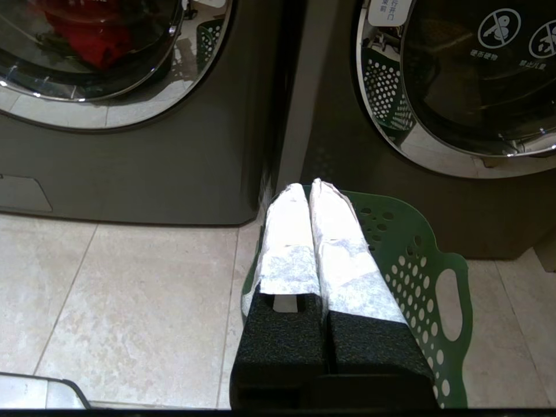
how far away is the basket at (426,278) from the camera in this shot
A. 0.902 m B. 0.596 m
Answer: B. 0.596 m
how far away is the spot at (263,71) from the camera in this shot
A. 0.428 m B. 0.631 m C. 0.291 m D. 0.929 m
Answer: B. 0.631 m
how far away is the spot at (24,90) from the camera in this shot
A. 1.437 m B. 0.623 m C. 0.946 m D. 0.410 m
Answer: B. 0.623 m
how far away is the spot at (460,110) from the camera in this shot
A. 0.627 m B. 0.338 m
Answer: A. 0.627 m
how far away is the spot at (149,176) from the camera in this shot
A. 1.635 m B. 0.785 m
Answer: B. 0.785 m
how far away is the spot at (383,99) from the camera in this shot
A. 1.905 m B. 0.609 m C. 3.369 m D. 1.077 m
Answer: B. 0.609 m
